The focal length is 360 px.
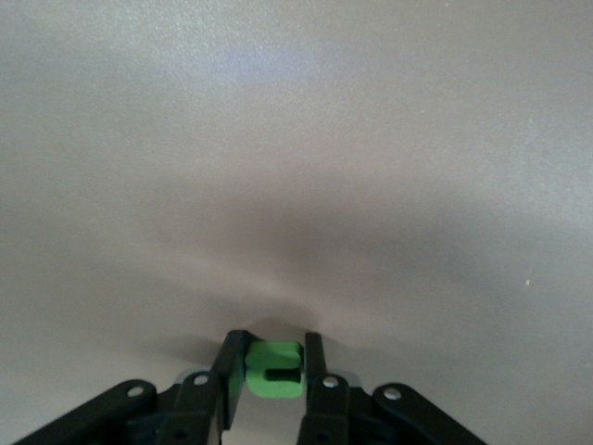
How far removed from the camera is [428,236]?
0.146 metres

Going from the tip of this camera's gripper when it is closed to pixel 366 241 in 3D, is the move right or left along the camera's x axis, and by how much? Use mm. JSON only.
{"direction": "right", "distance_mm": 38}

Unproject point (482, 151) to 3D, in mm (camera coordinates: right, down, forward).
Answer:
(71, -28, 138)

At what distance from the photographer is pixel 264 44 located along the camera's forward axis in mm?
131

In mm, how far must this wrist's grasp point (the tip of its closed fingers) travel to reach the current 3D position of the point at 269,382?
15

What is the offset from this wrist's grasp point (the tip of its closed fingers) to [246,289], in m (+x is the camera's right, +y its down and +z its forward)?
(-0.012, -0.032, -0.011)

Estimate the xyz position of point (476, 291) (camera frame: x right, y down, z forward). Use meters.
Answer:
(0.075, 0.029, 0.151)

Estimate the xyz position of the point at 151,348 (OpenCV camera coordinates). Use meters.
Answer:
(-0.066, 0.056, 0.160)

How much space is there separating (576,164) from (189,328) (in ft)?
0.564

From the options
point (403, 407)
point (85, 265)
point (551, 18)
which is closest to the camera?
point (403, 407)

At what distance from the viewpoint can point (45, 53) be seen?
133mm

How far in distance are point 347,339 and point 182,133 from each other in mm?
110

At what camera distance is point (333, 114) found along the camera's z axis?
13.6 centimetres

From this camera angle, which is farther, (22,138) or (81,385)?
(81,385)

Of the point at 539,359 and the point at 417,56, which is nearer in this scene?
the point at 417,56

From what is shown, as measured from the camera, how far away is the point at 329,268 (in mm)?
150

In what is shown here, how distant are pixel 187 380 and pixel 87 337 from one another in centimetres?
7.2

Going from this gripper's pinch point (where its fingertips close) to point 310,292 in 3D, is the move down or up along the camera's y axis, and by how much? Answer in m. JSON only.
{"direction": "up", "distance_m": 0.031}

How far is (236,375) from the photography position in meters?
0.142

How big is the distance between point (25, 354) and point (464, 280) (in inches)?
7.79

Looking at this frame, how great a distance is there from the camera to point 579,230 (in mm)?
144

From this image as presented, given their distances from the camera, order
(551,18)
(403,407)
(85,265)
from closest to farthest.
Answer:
(403,407)
(551,18)
(85,265)

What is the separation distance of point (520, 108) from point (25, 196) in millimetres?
198

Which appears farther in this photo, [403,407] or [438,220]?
[438,220]

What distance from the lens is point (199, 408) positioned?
103 mm

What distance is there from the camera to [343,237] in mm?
146

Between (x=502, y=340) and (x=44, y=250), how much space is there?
201 millimetres
